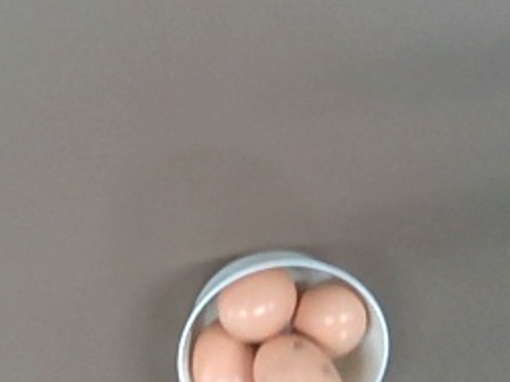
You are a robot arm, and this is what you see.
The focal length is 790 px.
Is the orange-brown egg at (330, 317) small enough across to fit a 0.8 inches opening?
nope

